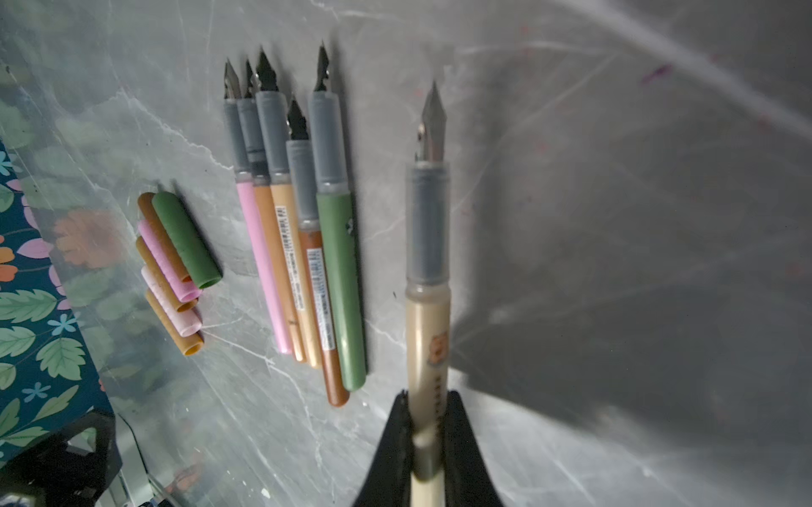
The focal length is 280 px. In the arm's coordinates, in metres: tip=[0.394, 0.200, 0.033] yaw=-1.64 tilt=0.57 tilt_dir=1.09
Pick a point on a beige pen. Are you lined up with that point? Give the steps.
Beige pen: at (426, 463)
Where the gripper would land: (443, 376)
Offset right in the image ≈ 0.009 m (measured parallel to the ground, though from here the point appears left of the landing spot)
Offset up in the image ≈ -0.004 m
Image right, in the arm's axes = (cos(yaw), sin(yaw)) = (cos(-1.64), sin(-1.64)) = (-0.069, -0.998)
Image up, in the arm's axes = (-sin(yaw), cos(yaw)) = (0.998, -0.069)
Move = offset right * image right + offset up * image up = 0.009 * (-0.069, -0.998) + (-0.004) * (0.998, -0.069) = (-0.005, -0.009) m
New position = tip + move = (0.394, 0.200) + (-0.005, -0.009) = (0.389, 0.191) m
Length of the move = sqrt((-0.005)^2 + (-0.009)^2) = 0.010 m
Lined up (within 0.02 m)? 0.010 < 0.02, so yes
